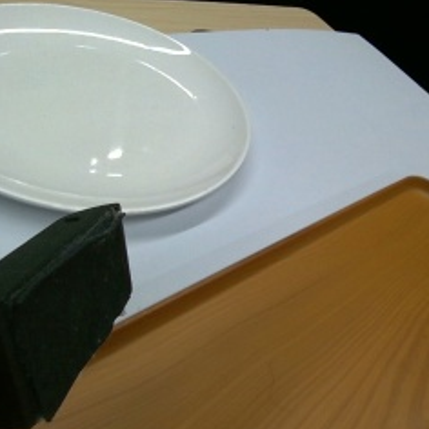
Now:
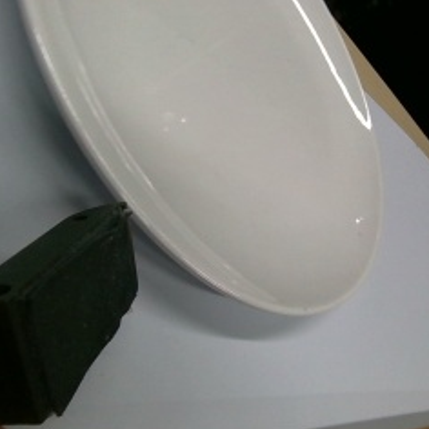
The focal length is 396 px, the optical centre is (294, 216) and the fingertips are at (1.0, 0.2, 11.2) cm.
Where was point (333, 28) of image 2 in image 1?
[104, 16]
